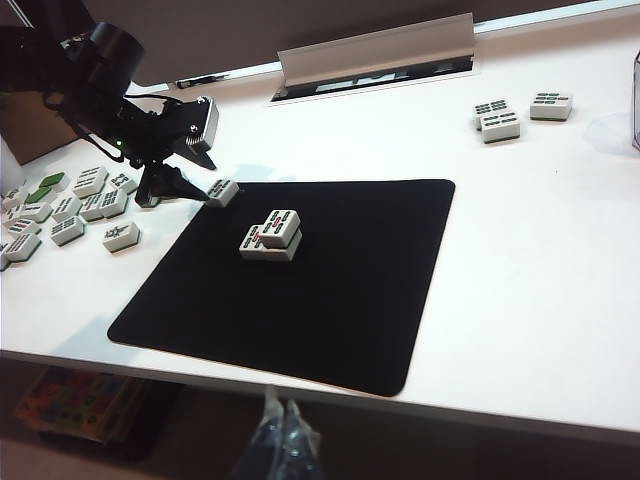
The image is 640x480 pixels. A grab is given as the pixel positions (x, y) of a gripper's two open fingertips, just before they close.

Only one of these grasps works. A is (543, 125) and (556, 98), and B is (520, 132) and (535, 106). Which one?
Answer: A

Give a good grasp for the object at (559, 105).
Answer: [[525, 113], [576, 106]]

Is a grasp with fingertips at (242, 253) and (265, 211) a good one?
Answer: No

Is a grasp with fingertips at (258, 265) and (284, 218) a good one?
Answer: Yes

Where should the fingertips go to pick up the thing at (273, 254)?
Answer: [[237, 249], [304, 242]]

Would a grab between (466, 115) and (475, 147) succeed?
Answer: No

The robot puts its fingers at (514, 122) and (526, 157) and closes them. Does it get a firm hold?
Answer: No

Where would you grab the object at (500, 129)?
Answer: [[470, 132], [521, 118]]

